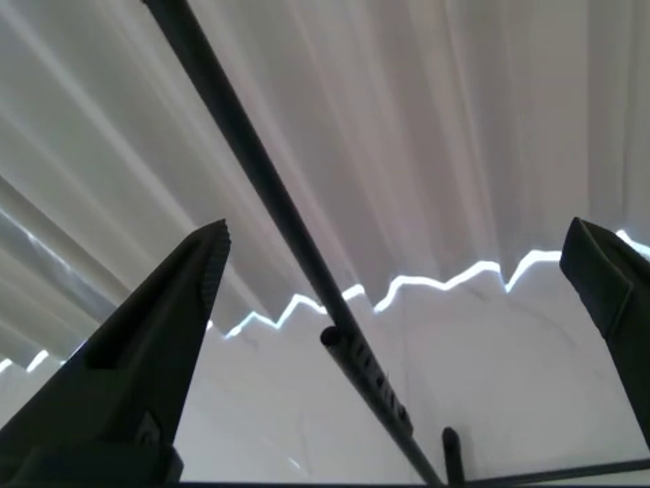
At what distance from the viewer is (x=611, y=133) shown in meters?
0.994

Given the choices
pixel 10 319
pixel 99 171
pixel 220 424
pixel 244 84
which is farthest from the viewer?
pixel 10 319

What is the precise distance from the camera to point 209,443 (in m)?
1.273

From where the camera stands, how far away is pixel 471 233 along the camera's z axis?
1.270 metres

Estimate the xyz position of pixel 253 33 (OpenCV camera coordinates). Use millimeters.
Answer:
(-140, -422, 894)

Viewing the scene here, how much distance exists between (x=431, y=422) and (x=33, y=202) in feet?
3.907

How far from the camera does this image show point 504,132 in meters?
1.023

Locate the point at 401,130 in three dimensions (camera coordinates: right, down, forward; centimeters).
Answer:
(18.3, -26.9, 103.8)

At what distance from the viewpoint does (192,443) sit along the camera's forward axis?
4.244 feet

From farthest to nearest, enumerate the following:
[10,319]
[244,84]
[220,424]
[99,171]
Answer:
[10,319] → [220,424] → [99,171] → [244,84]

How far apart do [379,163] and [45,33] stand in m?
0.743

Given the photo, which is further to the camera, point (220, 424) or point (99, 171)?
point (220, 424)

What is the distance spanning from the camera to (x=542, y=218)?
1.207 meters

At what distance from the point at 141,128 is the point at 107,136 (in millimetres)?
86

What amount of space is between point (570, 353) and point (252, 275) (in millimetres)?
923

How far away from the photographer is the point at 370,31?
0.883m

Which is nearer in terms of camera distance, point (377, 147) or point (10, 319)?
point (377, 147)

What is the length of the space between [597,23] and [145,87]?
0.948 metres

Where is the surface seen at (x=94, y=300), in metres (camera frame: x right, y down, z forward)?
(-0.768, 0.188, 1.541)

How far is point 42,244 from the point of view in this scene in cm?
137.6

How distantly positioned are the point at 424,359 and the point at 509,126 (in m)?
0.649

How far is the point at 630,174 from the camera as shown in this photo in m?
1.059

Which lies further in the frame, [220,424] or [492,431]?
[220,424]
